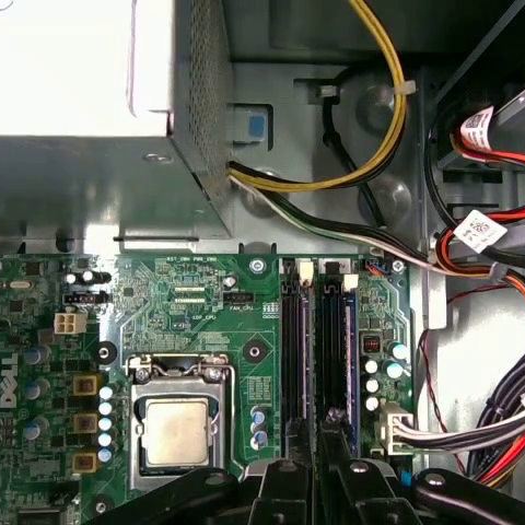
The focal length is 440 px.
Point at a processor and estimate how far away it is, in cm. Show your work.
Position in the image: (176, 431)
Edges: (175, 398), (175, 466)
Size in the image = 466 - 398 = 68 px
Physical size ≈ 3.3 cm
Depth = focal length · physical size / size in the image = 440 · 3.3 / 68 = 21.4 cm
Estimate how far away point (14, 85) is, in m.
0.08
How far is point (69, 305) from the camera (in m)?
0.21
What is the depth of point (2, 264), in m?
0.22
